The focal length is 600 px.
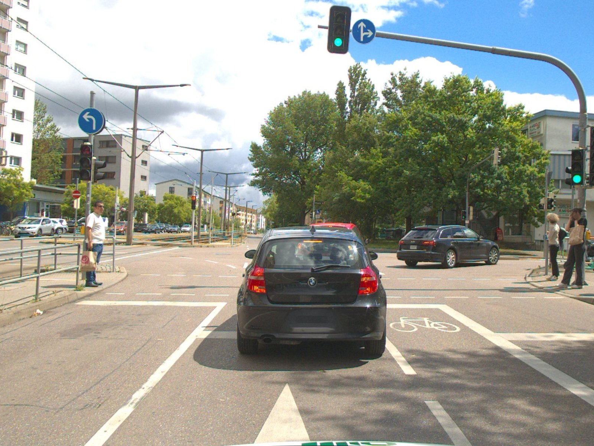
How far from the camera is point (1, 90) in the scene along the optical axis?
7456 centimetres

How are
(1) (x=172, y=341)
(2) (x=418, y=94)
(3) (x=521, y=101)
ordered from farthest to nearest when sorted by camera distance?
(2) (x=418, y=94), (3) (x=521, y=101), (1) (x=172, y=341)

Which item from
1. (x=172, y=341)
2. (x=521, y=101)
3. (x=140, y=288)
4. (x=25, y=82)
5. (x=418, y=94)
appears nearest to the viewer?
(x=172, y=341)

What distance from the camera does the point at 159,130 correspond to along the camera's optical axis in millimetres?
38224

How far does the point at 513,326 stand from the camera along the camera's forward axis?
8.80 metres

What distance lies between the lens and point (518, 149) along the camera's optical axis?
145 ft

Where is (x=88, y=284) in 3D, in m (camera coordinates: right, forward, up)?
(-4.40, 12.80, -1.24)

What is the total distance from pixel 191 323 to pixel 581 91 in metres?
10.9

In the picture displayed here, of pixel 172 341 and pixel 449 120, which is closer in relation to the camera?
pixel 172 341

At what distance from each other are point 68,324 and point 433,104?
38.9 m

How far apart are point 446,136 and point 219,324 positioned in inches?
1415

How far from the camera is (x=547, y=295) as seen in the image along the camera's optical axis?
12.4m

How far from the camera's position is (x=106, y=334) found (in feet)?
26.3

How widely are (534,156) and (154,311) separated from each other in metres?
39.4

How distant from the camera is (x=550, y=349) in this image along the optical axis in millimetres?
7252

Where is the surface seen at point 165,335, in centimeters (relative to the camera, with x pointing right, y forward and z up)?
(-173, 797, -141)

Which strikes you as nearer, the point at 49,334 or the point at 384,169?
the point at 49,334

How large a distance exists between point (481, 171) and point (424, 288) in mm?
27999

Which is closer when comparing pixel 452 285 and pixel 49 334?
pixel 49 334

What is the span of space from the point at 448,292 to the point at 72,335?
7.97 m

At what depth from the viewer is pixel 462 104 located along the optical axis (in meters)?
43.7

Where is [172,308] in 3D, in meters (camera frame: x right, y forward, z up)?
(-2.11, 10.30, -1.39)

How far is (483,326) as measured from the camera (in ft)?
28.4
